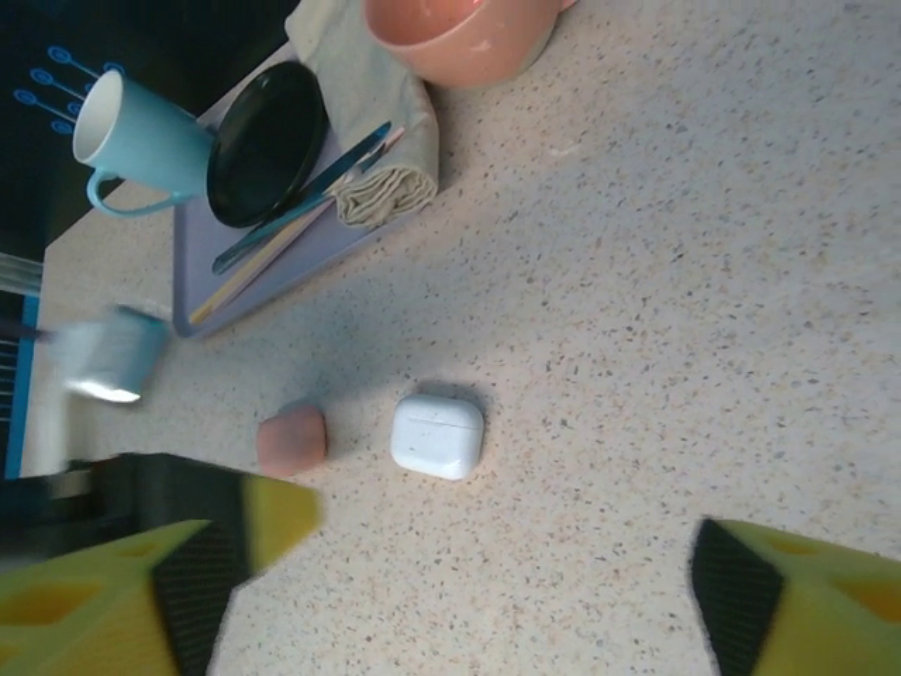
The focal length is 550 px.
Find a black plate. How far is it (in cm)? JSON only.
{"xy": [271, 137], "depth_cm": 47.5}
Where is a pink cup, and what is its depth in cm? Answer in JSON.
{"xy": [458, 42], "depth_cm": 29.2}
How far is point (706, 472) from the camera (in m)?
0.247
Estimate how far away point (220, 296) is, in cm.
47.9
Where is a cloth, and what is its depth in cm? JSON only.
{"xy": [368, 88], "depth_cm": 40.1}
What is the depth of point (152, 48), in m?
0.514
